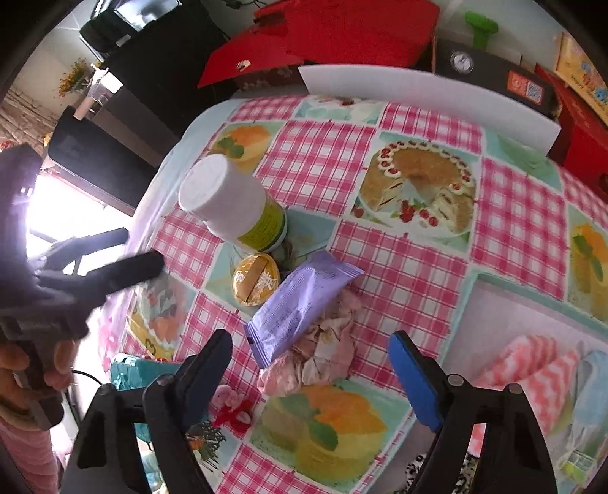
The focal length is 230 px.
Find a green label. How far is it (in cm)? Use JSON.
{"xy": [265, 228], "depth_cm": 19.1}
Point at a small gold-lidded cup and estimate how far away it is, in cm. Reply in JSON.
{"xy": [257, 279], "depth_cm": 20.8}
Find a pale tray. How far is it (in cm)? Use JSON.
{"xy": [505, 319], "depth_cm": 13.8}
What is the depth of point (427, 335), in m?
0.163
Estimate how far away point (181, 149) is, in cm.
34.3
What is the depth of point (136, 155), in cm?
48.0
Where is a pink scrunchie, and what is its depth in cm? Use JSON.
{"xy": [317, 355], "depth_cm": 16.6}
